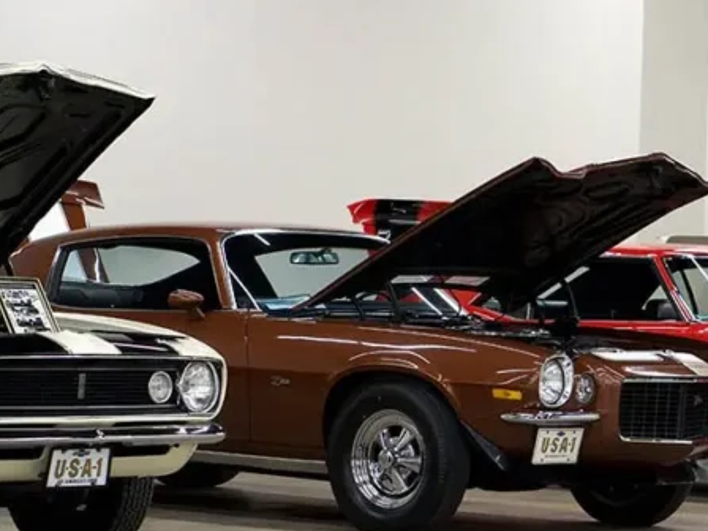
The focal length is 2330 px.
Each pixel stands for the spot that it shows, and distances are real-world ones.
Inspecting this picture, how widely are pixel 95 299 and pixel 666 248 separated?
3.54 meters

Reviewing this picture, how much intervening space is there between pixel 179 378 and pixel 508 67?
1221 cm

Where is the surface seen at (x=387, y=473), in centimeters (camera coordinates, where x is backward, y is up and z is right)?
(-1018, -91, 15)

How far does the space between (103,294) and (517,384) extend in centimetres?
258

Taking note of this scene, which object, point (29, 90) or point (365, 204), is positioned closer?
point (29, 90)

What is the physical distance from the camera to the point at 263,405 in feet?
34.7

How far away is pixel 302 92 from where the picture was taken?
1920cm

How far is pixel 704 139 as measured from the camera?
2181 centimetres

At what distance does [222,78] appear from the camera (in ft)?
61.3

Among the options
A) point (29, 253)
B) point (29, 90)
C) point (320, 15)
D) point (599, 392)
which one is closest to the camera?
point (29, 90)

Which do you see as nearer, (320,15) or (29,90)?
(29,90)

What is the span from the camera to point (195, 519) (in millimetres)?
11055

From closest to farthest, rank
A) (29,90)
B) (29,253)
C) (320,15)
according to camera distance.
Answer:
(29,90) → (29,253) → (320,15)

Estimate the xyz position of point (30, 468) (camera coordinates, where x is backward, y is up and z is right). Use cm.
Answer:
(-830, -72, -114)

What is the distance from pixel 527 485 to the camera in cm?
1001

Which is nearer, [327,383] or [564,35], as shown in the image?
[327,383]

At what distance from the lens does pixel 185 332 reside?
1090cm

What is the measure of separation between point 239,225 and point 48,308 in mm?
2421

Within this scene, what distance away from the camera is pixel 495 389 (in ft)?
32.0

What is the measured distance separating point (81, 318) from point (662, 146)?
13.1m

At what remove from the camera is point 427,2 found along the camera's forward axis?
20042 mm

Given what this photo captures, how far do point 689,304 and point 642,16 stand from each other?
950cm

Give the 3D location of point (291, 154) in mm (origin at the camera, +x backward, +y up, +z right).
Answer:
(-19148, 911, -509)
